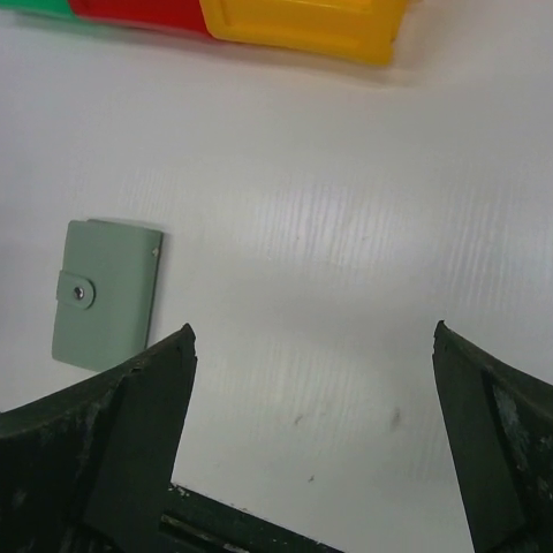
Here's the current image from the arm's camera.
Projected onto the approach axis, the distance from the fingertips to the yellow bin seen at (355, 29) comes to 6.9 inches.
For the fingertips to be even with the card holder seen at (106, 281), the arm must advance 4.8 inches.
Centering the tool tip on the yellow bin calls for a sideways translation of 0.8 inches right.
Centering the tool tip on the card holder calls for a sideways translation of 5.9 inches left.
